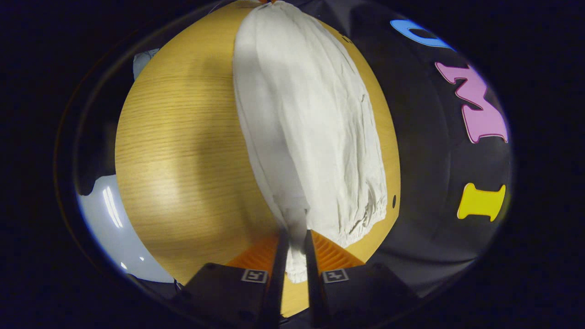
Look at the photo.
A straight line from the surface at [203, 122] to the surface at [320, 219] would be 16.3 centimeters long.
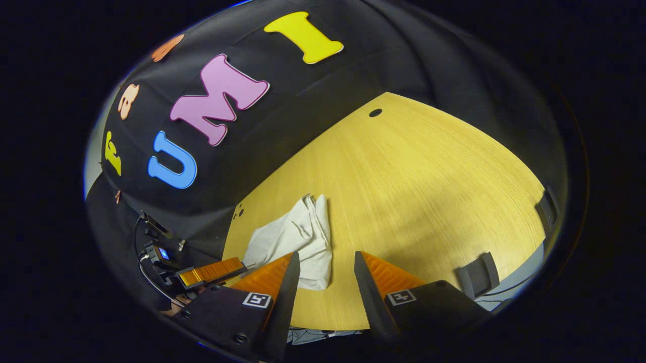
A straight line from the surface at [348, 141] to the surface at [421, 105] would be 29.5 centimeters long.
